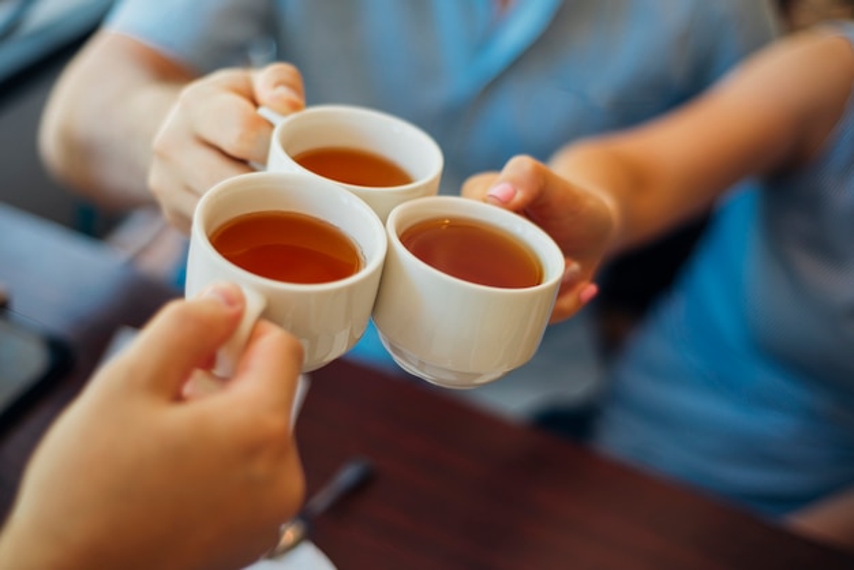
depth to the white ceramic teacup with handle at x=289, y=300 (centimeters): 48.3
the point at x=188, y=149 camera depth (centimeters): 58.8
depth of the point at x=409, y=287 (centimeters): 51.2
depth reading for the point at x=459, y=364 (centimeters): 52.9
the point at x=431, y=292 to the white ceramic teacup with handle at x=289, y=300 dist (centimeters): 6.6
depth reading for the point at x=431, y=292 (centimeters): 50.7
